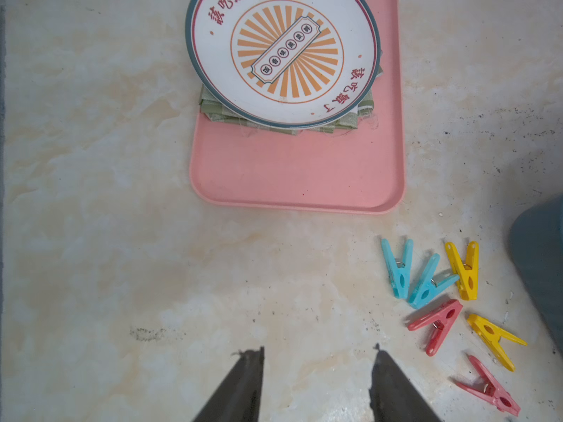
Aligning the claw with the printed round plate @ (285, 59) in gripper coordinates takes 25 mm to the left and 120 mm up.
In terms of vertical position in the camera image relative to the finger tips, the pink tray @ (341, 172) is further up.
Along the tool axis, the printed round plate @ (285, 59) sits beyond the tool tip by 241 mm.
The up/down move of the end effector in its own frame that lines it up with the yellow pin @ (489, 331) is 102 mm down.
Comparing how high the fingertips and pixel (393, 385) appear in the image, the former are higher.
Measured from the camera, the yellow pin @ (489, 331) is 226 mm away.
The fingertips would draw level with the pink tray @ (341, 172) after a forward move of 185 mm.
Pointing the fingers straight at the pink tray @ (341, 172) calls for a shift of 36 mm to the right and 18 mm up.
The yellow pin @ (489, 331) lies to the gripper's right.
